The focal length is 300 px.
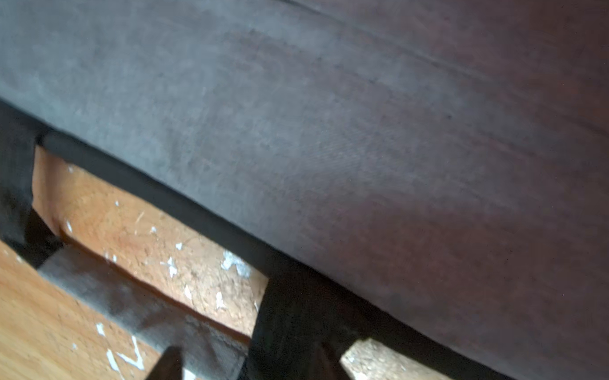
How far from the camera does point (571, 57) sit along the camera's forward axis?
3.70 inches

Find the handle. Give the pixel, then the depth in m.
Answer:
(127, 299), 0.127 m

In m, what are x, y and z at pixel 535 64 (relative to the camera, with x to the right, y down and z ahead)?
(0.061, -0.032, 0.094)

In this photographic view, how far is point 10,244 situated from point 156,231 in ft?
0.23

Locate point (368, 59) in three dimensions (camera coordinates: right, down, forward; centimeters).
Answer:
(1.8, -3.6, 9.3)

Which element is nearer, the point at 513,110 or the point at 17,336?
the point at 513,110

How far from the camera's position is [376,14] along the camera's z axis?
0.09 meters

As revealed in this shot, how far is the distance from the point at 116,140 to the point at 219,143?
0.04 meters

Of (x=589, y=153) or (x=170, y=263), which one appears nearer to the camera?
(x=589, y=153)

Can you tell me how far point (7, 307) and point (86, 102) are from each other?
141mm

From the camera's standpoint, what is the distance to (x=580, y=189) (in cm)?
9.8

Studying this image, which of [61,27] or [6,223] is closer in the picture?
[61,27]

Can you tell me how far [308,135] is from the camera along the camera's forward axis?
9.5cm

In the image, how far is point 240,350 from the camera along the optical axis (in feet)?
0.42

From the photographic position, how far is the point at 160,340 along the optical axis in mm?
123

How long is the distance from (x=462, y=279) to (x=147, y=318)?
12.4 cm

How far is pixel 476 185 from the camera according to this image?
0.321ft

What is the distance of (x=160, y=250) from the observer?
0.13 metres
